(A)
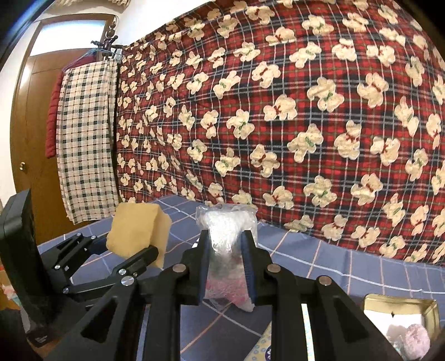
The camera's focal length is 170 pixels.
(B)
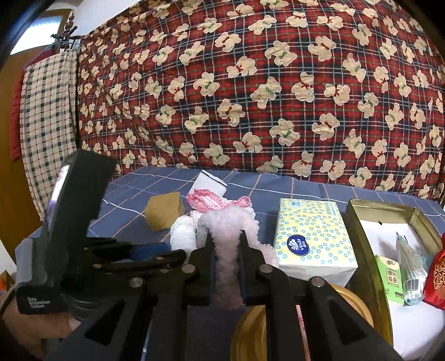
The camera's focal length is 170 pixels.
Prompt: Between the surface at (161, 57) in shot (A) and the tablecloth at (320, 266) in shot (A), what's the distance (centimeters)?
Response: Looks like 84.5 cm.

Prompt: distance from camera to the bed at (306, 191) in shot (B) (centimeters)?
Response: I'd say 37.1 cm.

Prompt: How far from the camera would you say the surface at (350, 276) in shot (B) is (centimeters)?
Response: It's 12.1 cm away.

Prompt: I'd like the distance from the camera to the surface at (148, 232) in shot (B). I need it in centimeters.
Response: Roughly 25.8 cm.

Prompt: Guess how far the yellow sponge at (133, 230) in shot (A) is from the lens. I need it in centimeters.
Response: 15.6 cm from the camera.

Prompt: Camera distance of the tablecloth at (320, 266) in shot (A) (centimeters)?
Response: It's roughly 28.1 cm from the lens.

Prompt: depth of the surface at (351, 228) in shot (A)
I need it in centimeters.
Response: Close to 31.3 cm.

